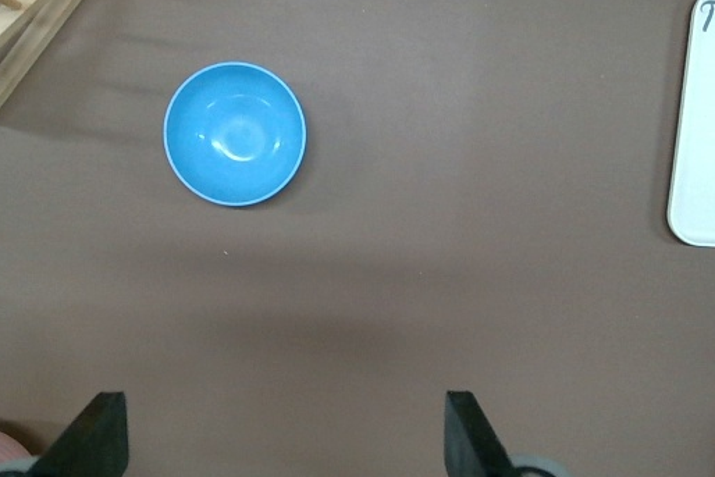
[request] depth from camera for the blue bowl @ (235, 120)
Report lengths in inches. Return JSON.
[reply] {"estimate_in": 21.4}
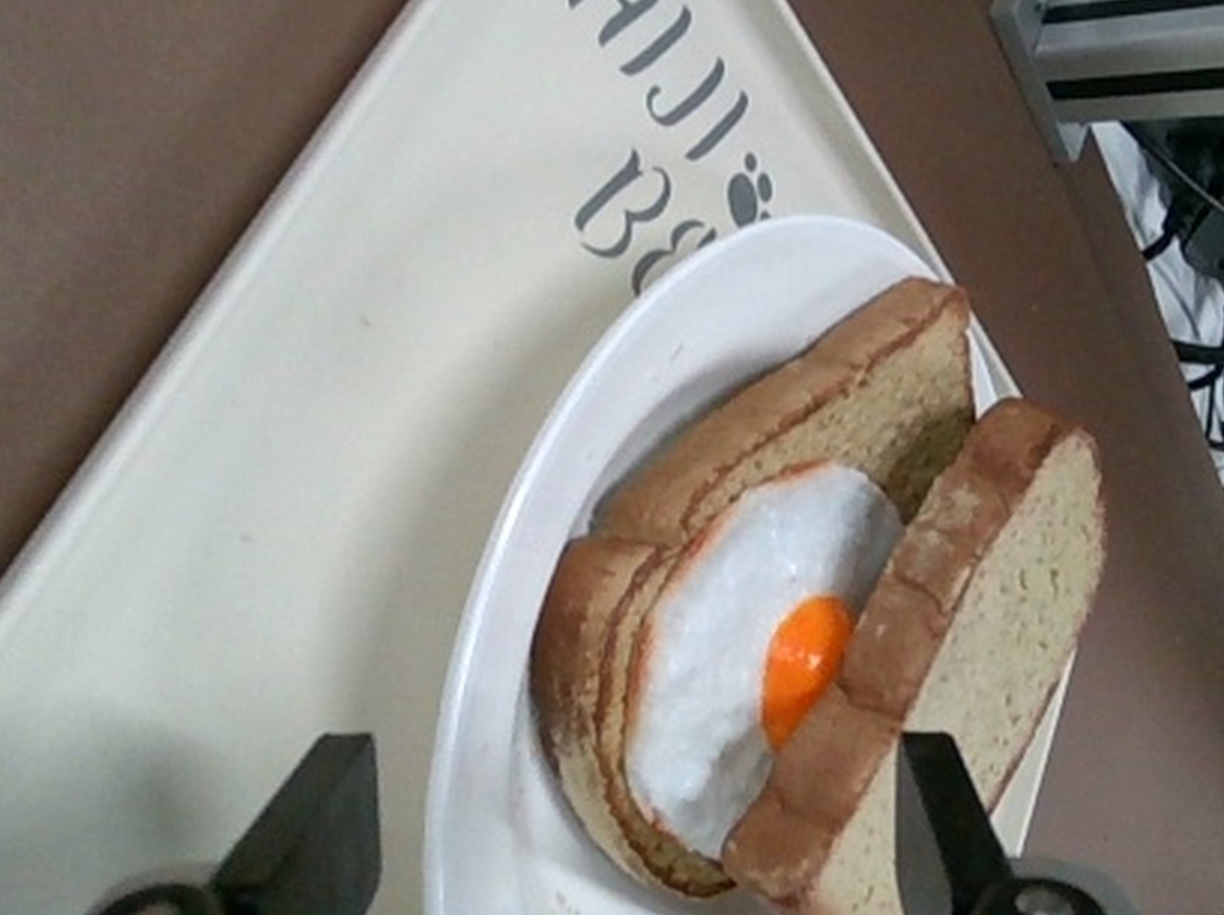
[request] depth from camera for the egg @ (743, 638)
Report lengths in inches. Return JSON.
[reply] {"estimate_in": 9.8}
